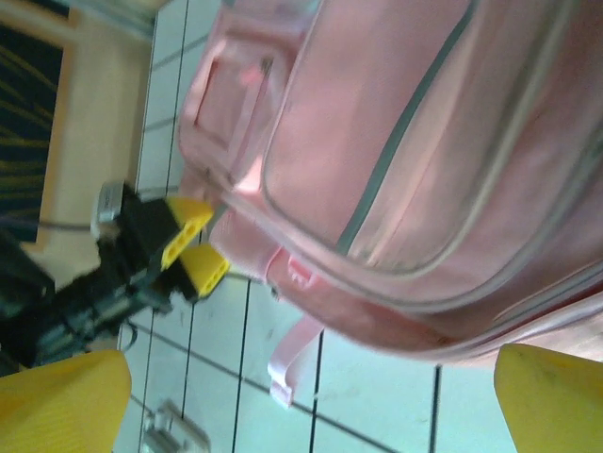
Query: Between the spot at [457, 47] and the spot at [86, 211], what's the distance (cm)? Tell me briefly.
Result: Estimated: 60.7 centimetres.
Query: Between the spot at [474, 402] and the spot at [47, 125], what's the distance (cm)? Tell me briefly.
Result: Estimated: 65.4 centimetres.
Query: Between the spot at [442, 300] and the spot at [315, 411], what's the distance (cm)? Tell me briefly.
Result: Estimated: 16.8 centimetres.
Query: Guess how far the spot at [570, 251] is from the lens. Give it in cm. Tell me briefly.
Result: Maybe 15.7 centimetres.
Query: What is the distance between the camera and the spot at [315, 411] (cm)? Tell me briefly.
Result: Roughly 30.6 centimetres from the viewpoint.
Query: What is the depth value of the spot at [442, 300] (cm)? Tell me briefly.
Result: Around 19.8 centimetres.
Query: Estimate how far from the lens the spot at [474, 402] is. Give it in cm. Answer in a sentence.
Result: It's roughly 22.4 centimetres from the lens.
Query: Check which of the spot at [457, 47] and the spot at [47, 125] is farther from the camera. Answer in a sentence.
Result: The spot at [47, 125] sits farther back.
